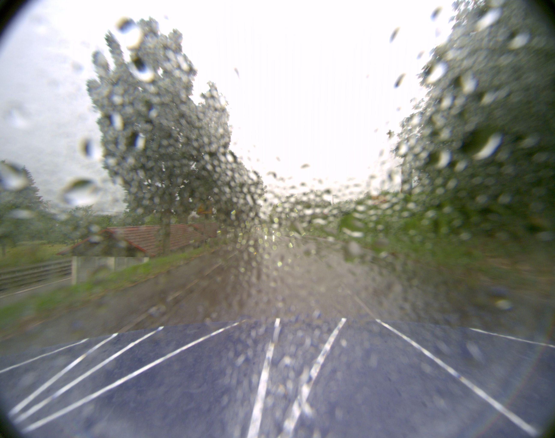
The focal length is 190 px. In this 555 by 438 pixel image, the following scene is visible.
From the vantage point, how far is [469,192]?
20.0 ft

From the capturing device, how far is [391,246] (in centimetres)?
926

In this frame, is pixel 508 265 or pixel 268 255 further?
pixel 268 255

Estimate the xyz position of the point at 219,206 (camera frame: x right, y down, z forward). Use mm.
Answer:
(-5368, -1321, 17618)

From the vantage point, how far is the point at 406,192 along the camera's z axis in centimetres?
2837

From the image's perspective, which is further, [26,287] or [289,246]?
[26,287]

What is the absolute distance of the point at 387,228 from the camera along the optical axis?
10.7 m

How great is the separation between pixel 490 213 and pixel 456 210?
1.13m

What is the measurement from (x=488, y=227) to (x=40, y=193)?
87.3 meters

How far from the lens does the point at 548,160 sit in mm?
4657

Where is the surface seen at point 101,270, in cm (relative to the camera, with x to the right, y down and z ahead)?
(-1173, 330, 1293)

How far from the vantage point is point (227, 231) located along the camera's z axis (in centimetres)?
3515

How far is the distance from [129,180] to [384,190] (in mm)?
35006

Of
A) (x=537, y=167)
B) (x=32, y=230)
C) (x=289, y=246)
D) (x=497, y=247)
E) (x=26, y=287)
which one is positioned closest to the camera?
(x=537, y=167)

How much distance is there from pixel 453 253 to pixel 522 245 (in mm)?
1493

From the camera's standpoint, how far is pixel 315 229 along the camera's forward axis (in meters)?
26.7

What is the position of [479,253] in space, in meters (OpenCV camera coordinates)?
(6.16, 1.00, 5.97)

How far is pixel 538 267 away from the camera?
15.2ft

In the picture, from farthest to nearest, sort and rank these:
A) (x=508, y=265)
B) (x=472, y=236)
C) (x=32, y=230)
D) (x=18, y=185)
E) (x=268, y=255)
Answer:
1. (x=18, y=185)
2. (x=32, y=230)
3. (x=268, y=255)
4. (x=472, y=236)
5. (x=508, y=265)

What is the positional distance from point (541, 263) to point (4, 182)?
92.9 meters

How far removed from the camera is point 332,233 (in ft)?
65.5

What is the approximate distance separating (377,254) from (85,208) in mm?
43508
